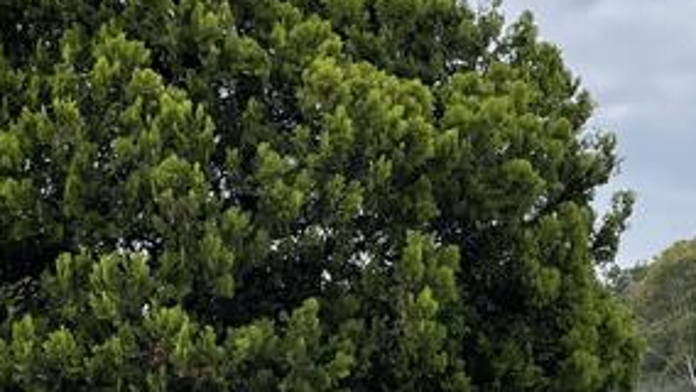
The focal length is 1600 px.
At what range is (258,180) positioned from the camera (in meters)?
11.5

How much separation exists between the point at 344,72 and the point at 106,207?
2.00 meters

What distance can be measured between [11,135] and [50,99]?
1.81 ft

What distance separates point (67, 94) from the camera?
11817 mm

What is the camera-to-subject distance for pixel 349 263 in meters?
11.8

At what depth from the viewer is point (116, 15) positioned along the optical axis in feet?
40.7

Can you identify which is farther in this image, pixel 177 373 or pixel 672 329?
pixel 672 329

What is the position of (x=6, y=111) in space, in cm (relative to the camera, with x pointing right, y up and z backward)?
(-260, 64, -1220)

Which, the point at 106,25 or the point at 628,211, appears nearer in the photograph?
the point at 106,25

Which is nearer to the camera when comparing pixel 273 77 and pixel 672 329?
pixel 273 77

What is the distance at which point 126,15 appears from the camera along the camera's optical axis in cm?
1229

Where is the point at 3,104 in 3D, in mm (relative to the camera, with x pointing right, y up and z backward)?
(-2630, 701, -12261)

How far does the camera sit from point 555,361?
13.0 metres

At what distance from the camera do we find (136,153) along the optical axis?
11306mm

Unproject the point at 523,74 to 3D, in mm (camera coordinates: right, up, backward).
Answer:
(1495, 1035, -13714)

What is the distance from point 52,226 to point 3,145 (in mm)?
680

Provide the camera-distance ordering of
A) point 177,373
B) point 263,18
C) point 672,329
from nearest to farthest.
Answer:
point 177,373
point 263,18
point 672,329

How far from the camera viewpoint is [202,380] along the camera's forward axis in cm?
1086

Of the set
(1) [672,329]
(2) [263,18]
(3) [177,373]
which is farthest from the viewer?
(1) [672,329]

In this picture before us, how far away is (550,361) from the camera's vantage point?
42.8 ft

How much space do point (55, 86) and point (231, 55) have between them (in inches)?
52.7

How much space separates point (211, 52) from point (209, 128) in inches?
30.5

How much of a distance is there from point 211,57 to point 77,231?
5.46 ft
